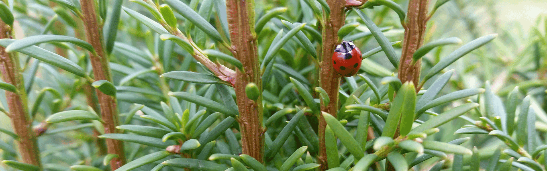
Please tell me the depth of the ladybug shell near (347, 58) as seen from the camera. Give it in inches. Round it. Tell me briefly. About 3 inches.
Give the depth of the surface at (94, 48) relative to the camera. Give it in inches. Round it. Tell me briefly. Its depth is about 3 inches.
What depth would a depth sensor at the camera report for the surface at (14, 98) (inches)? Round it. Tell me briefly. Maybe 3 inches.
